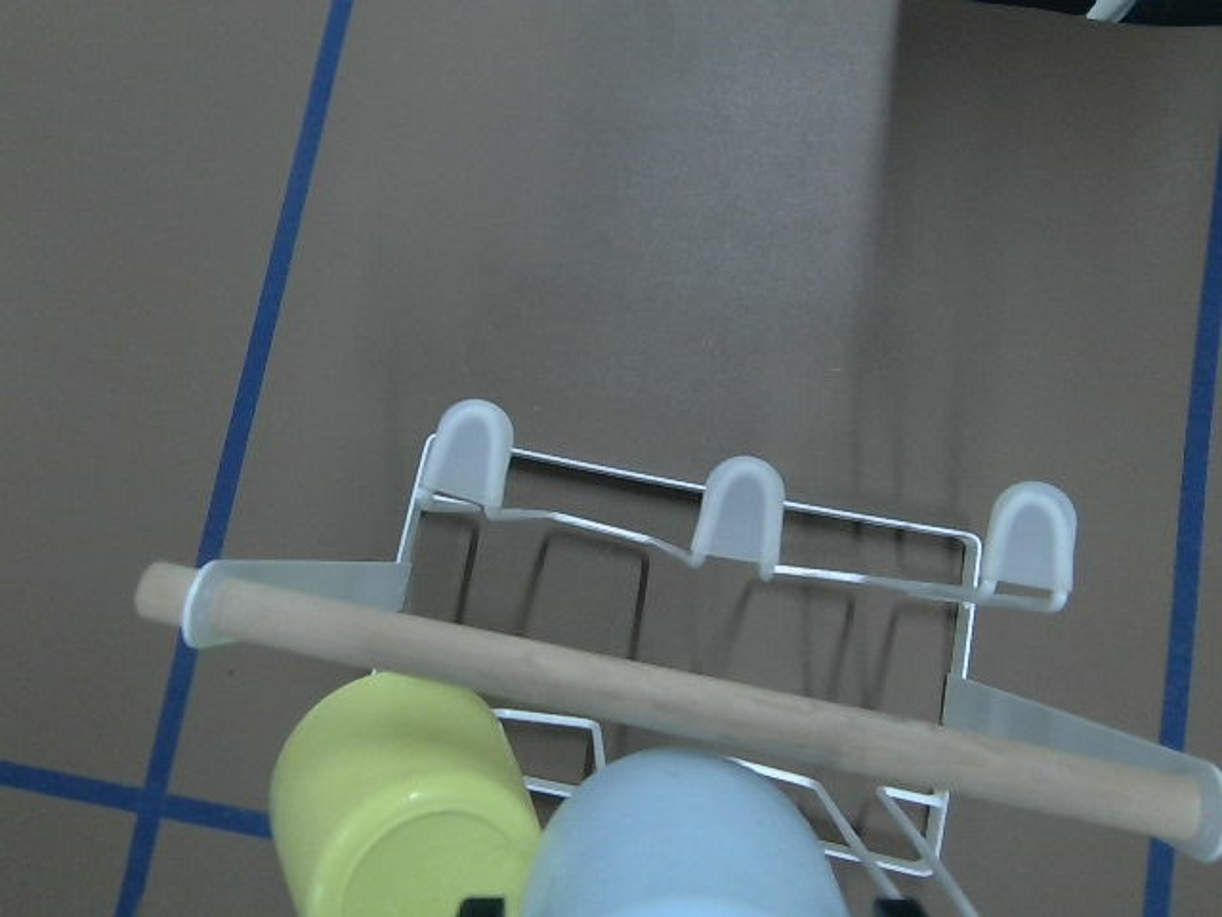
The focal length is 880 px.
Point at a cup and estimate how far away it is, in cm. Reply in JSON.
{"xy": [401, 803], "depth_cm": 20.5}
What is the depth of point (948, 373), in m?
0.37
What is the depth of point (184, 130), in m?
0.40
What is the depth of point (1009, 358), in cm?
37.3
